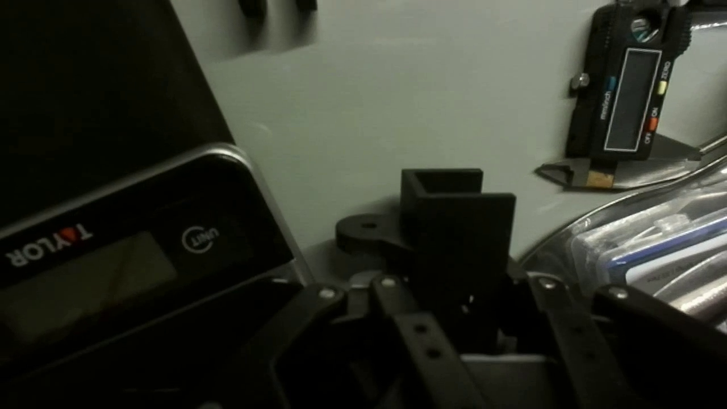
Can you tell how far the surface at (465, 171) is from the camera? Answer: ~16.1 cm.
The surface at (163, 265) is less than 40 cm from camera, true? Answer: Yes.
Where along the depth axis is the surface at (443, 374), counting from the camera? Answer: ~8.0 cm.
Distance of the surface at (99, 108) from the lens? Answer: ~14.2 cm.
